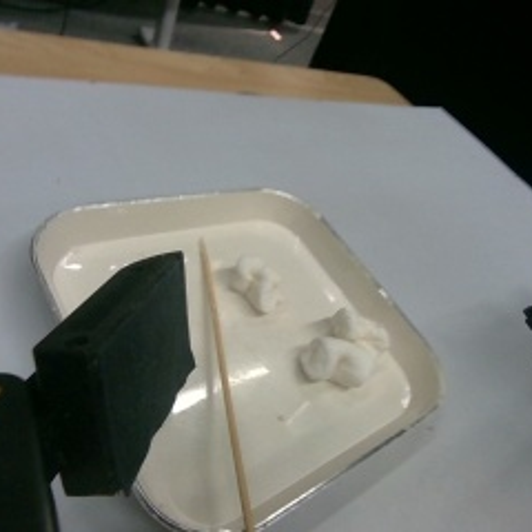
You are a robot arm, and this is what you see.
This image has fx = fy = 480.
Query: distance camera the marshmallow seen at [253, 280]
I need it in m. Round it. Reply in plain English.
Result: The distance between the lens and the marshmallow seen at [253, 280] is 0.23 meters.
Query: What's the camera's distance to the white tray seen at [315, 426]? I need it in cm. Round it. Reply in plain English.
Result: Seen from the camera, the white tray seen at [315, 426] lies at a depth of 20 centimeters.
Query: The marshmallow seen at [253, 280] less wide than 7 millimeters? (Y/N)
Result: N
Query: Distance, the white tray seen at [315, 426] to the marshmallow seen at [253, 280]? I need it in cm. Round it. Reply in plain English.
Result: distance from the white tray seen at [315, 426] to the marshmallow seen at [253, 280] is roughly 7 centimeters
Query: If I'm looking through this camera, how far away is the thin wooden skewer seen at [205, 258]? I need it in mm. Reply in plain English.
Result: From the viewpoint of this photo, the thin wooden skewer seen at [205, 258] is 241 millimeters away.
